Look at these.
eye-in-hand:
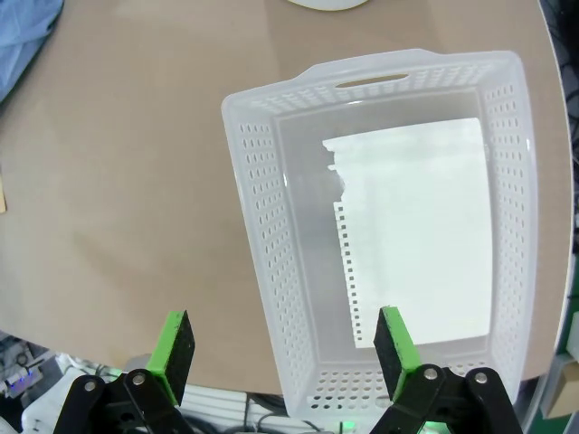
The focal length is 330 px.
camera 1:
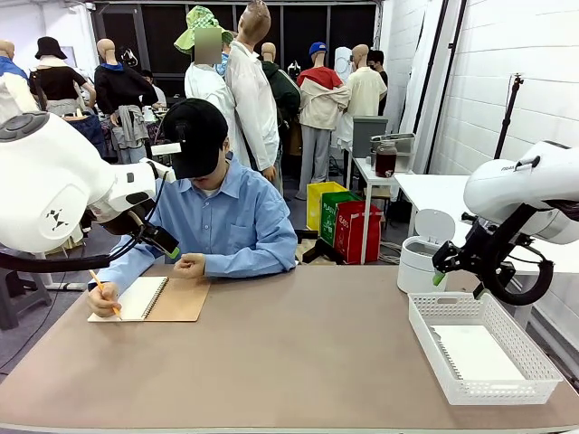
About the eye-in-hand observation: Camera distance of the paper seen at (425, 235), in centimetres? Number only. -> 27.7
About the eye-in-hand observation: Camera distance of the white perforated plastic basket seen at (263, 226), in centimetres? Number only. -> 25.4
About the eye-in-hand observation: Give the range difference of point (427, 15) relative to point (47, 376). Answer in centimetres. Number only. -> -209.0
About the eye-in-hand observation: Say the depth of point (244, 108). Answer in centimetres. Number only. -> 23.6
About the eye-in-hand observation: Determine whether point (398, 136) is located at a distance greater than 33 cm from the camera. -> no
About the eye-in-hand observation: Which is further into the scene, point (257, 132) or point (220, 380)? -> point (220, 380)
